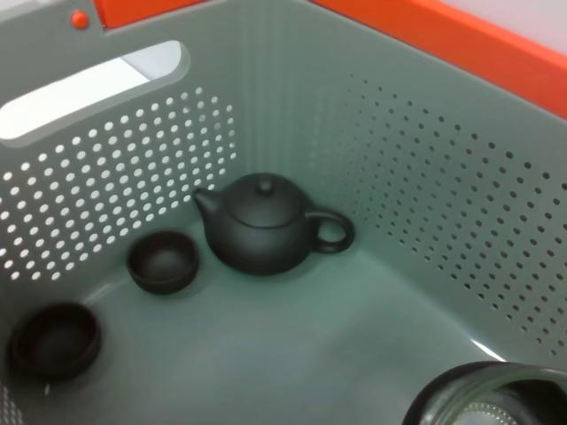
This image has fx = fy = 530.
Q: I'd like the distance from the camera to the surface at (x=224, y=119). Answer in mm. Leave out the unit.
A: 369
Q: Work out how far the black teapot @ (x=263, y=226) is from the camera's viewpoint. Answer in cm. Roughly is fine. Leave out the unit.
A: 36
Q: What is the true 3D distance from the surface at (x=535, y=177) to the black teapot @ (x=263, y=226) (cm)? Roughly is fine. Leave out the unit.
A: 17
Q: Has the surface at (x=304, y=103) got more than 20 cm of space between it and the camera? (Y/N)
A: Y.
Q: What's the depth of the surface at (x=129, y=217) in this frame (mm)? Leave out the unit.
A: 361
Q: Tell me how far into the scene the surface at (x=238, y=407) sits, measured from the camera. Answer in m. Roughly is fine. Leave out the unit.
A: 0.32
